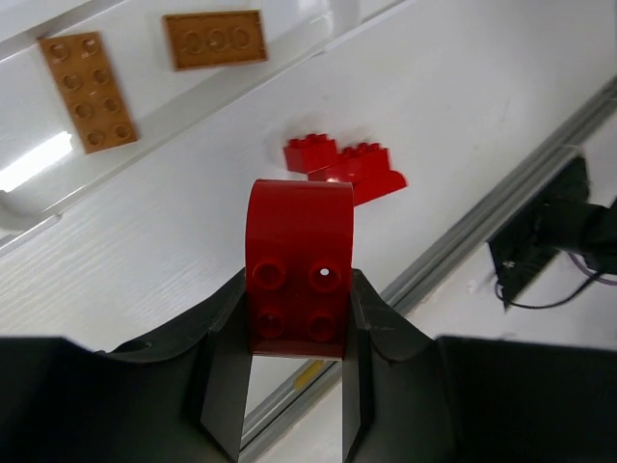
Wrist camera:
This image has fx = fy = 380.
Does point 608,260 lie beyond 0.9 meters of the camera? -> no
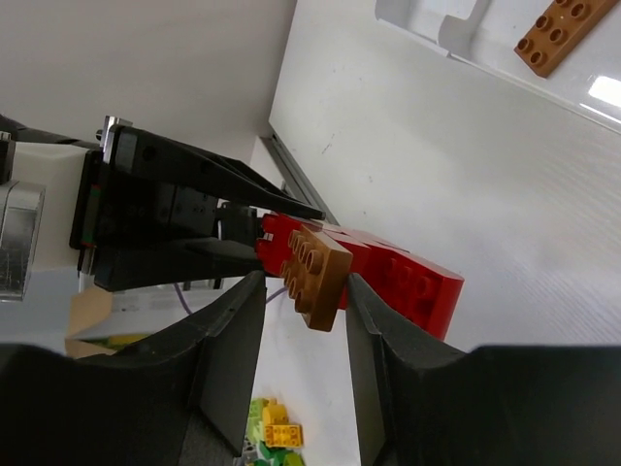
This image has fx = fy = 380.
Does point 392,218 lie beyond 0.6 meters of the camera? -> no
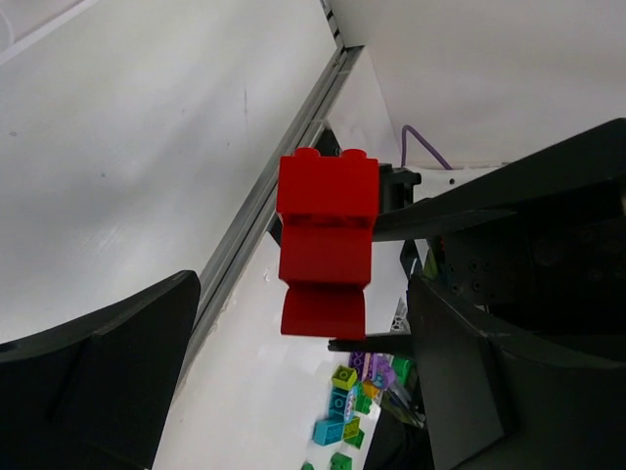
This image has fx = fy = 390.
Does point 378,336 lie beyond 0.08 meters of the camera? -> yes
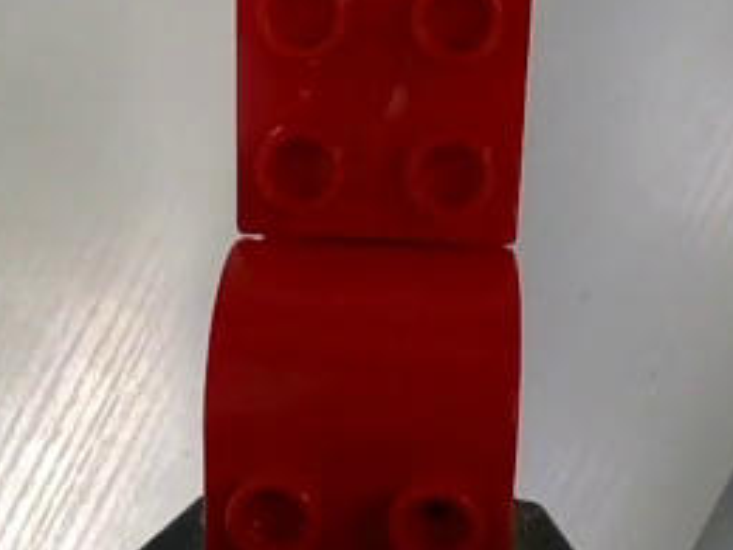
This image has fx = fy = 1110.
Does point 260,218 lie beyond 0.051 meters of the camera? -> yes
